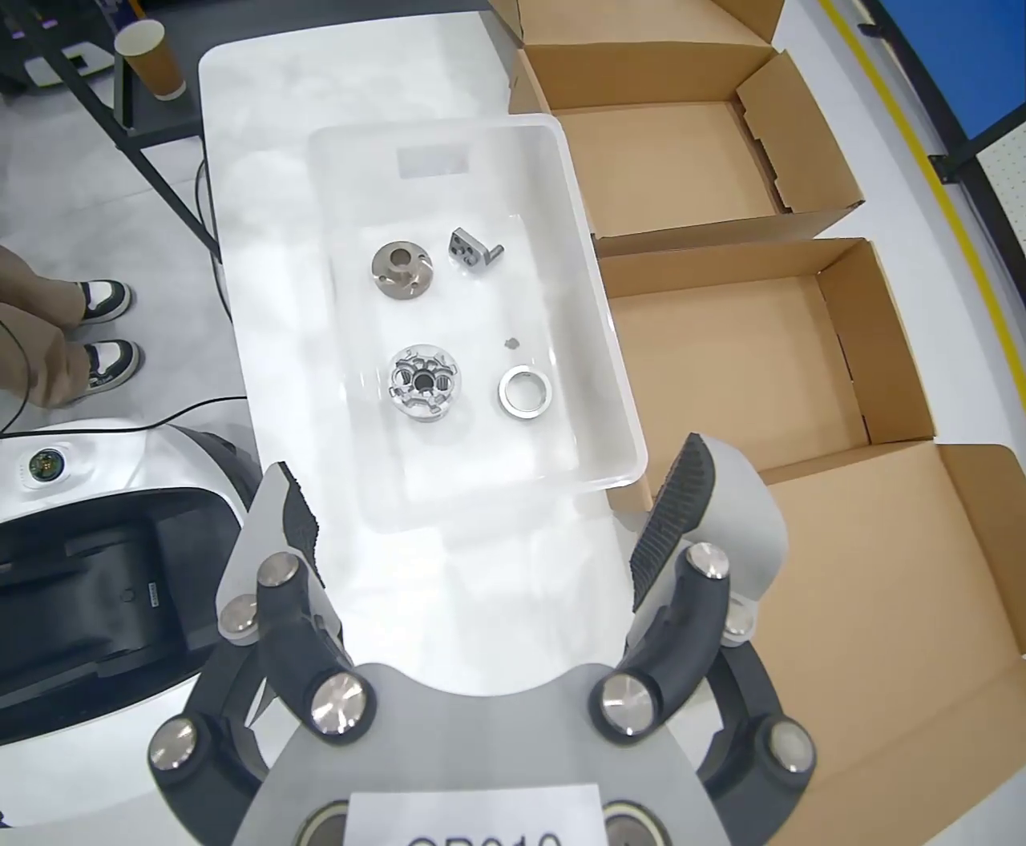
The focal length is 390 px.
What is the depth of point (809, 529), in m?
0.294
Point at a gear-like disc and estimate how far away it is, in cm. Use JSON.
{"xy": [422, 384], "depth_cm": 30.7}
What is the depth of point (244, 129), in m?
0.371
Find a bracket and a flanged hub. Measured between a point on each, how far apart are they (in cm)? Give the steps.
Bracket: pixel (474, 249), depth ≈ 36.2 cm
Flanged hub: pixel (404, 271), depth ≈ 35.1 cm
Offset in the image plane ≈ 6.8 cm
Depth offset = 36.2 − 35.1 = 1.1 cm
Straight-line distance = √(offset in the image plane² + depth offset²) = √(6.8² + 1.1²) = 6.9 cm
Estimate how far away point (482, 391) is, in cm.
35.5
